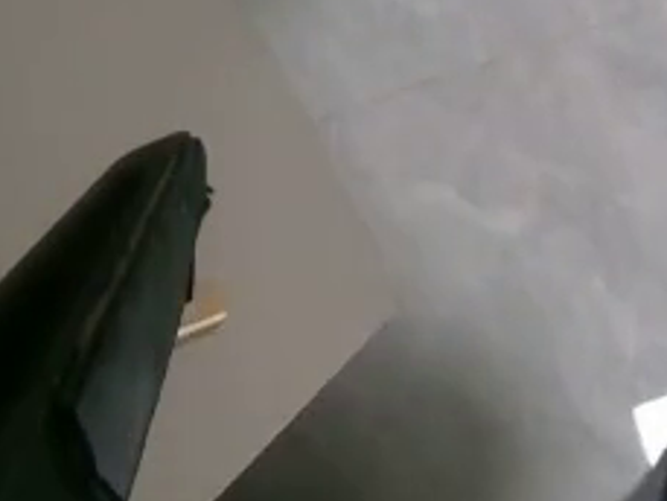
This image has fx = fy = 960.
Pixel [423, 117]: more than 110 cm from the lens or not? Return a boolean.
False

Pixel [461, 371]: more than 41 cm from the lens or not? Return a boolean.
True

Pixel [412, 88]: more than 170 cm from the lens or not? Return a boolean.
False

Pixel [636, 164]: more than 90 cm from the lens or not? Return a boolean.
False

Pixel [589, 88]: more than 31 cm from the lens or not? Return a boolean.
True

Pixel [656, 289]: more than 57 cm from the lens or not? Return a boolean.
True

